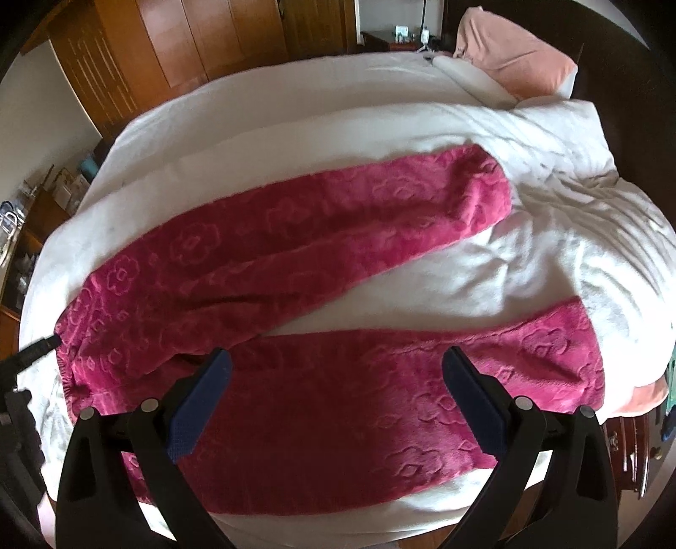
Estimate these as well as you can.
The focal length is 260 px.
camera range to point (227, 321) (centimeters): 30
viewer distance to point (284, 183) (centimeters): 39
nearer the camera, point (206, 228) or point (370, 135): point (206, 228)
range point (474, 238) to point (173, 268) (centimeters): 46
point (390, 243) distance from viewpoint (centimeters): 32
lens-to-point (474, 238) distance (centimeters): 36
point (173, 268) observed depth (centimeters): 34
